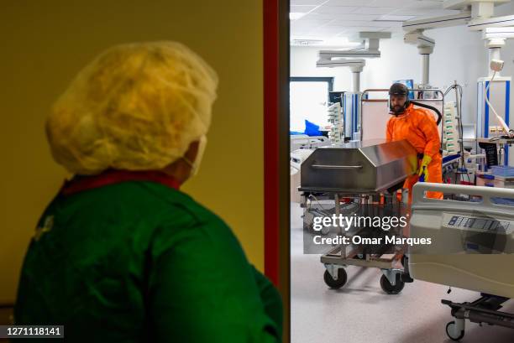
How wide should I open the fingers to get around the yellow hair net located at <132, 109>? No need to be exact.
The width across the yellow hair net located at <132, 109> works out to 0.3 m.

The face mask located at <198, 157> — depth? No need to be exact.
The distance from the camera to the face mask located at <198, 157> is 1.4 m.

what is distance of the yellow hair net located at <132, 109> to the camera
No need to be exact.
Looking through the camera, the yellow hair net located at <132, 109> is about 1.4 m away.

Looking at this photo, what's the depth of the red collar of scrubs located at <117, 179>? No need to be exact.
The z-distance from the camera to the red collar of scrubs located at <117, 179> is 1.4 m.

